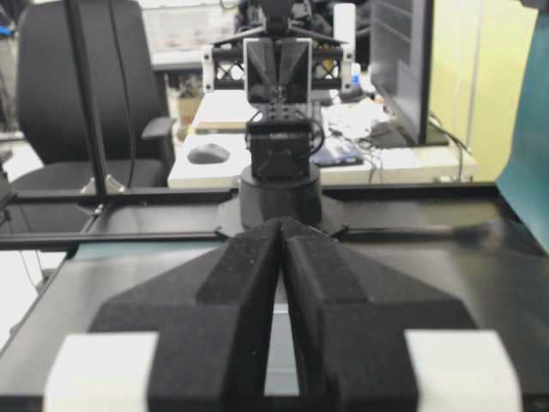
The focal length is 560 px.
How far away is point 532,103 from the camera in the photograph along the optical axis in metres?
0.801

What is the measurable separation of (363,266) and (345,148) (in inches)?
42.70

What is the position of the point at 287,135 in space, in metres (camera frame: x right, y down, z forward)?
(0.021, -0.100, 0.709)

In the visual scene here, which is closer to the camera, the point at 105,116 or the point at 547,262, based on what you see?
the point at 547,262

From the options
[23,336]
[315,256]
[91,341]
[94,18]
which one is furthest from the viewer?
[94,18]

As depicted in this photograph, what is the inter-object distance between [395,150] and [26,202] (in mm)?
721

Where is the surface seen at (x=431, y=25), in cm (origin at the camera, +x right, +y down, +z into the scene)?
(28.5, -33.6, 99.3)

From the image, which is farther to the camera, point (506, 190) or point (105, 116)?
point (105, 116)

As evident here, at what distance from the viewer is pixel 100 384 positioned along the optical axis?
7.8 centimetres

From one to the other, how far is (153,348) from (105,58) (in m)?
1.690

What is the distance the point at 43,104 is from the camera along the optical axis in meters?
1.706

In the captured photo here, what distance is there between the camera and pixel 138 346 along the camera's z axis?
0.259 ft

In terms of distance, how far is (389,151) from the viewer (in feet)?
3.840

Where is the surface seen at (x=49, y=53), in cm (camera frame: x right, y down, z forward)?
(-67.6, -48.9, 169.7)

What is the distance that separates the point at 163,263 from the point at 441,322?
67.6 centimetres

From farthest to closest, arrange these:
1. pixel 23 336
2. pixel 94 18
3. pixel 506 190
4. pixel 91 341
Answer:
1. pixel 94 18
2. pixel 506 190
3. pixel 23 336
4. pixel 91 341

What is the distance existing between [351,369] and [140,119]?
64.40 inches

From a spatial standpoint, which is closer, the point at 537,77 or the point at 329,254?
the point at 329,254

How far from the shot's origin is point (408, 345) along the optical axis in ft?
0.254

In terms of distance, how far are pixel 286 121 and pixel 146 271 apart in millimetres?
261

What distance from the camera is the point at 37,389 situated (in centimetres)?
54.0

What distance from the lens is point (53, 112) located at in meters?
1.708

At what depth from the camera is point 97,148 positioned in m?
0.897
